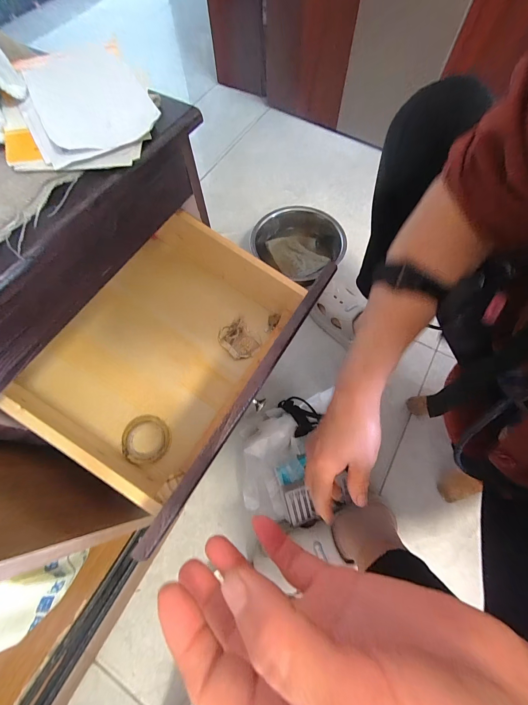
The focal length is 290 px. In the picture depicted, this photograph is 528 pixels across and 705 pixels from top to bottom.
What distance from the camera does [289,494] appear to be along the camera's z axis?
48.8cm

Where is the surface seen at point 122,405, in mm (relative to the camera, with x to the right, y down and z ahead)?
(-200, 74, 415)

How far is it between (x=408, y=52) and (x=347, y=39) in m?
0.192

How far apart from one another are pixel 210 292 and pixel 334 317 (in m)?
0.275

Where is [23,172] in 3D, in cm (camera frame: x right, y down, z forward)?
(-20.9, -15.6, 25.6)

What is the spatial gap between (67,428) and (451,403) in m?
0.489

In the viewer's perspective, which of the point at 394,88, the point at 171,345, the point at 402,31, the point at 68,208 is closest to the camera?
the point at 68,208

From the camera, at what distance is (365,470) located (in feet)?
0.894

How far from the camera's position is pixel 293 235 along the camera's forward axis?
0.736m

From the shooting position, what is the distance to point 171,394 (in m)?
0.429

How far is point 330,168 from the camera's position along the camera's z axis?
82.4 cm

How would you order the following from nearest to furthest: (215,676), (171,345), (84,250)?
(215,676)
(84,250)
(171,345)

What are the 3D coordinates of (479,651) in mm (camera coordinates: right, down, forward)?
(70, 97, 96)

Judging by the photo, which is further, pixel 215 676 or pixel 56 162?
pixel 56 162

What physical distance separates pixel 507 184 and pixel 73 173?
0.338 meters

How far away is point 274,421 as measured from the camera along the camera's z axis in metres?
0.549

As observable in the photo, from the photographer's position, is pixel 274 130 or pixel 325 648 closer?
pixel 325 648

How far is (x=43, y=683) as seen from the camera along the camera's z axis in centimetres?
38.1

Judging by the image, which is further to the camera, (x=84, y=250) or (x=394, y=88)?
(x=394, y=88)

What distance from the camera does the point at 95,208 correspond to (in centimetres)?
25.9

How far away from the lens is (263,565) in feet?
1.460

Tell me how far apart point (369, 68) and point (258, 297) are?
89.6 cm

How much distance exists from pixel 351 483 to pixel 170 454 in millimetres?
242
